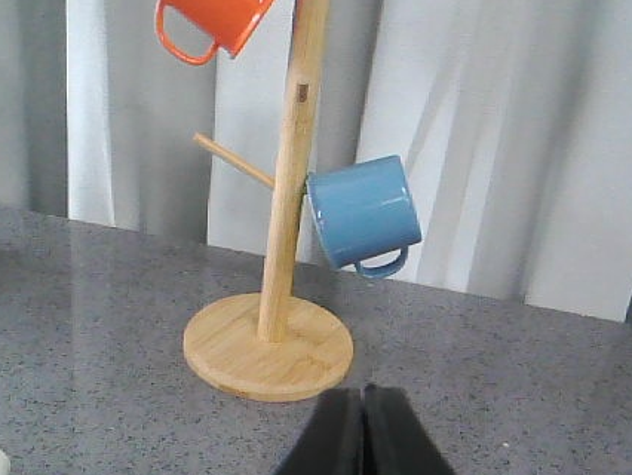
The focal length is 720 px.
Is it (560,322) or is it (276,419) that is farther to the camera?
(560,322)

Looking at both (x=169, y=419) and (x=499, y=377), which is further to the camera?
(x=499, y=377)

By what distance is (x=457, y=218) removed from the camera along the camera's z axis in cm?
67.1

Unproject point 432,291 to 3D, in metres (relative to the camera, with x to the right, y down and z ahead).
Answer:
(0.111, 0.051, 0.683)

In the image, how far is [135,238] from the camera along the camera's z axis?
0.706 metres

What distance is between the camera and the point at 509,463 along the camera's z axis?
19.07 inches

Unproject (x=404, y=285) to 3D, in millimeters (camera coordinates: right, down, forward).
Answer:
(84, 46, 685)

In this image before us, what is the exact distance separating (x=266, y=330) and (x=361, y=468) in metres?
0.468

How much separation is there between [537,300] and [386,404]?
618mm

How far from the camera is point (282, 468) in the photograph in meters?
0.087

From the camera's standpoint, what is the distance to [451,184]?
650 mm

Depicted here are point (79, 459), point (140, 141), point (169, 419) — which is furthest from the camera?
point (140, 141)

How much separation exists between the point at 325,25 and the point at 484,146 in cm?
22.4

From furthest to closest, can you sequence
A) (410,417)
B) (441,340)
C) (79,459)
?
(441,340), (79,459), (410,417)

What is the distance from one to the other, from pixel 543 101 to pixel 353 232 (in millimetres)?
244

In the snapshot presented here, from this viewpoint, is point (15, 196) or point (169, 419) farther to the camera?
point (15, 196)

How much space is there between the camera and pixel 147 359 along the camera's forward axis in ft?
1.778

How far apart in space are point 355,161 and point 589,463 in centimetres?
33.1

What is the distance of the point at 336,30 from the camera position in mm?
632

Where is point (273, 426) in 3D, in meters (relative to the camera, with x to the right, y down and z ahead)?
(-0.029, 0.129, 0.493)

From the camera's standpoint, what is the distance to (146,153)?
718 millimetres

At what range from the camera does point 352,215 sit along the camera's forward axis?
0.489 metres

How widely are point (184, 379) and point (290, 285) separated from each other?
102 millimetres
